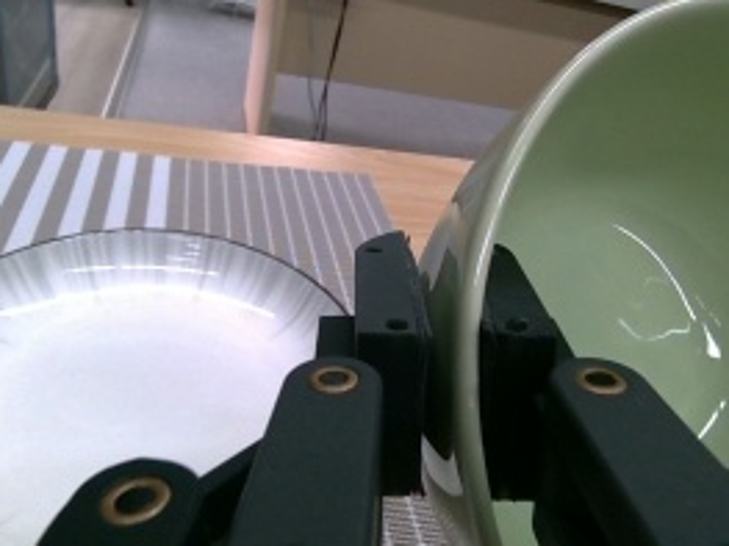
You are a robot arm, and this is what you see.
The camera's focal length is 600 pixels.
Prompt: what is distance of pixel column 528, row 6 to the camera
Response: 160.2 centimetres

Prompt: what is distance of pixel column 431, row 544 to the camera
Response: 23.4 centimetres

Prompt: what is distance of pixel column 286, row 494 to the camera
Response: 5.5 centimetres

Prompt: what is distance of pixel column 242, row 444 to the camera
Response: 24.6 centimetres

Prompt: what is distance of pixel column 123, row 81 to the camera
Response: 216.1 centimetres

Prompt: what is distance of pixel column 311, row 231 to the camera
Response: 39.6 centimetres

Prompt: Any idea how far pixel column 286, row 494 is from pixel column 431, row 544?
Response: 20.1 centimetres

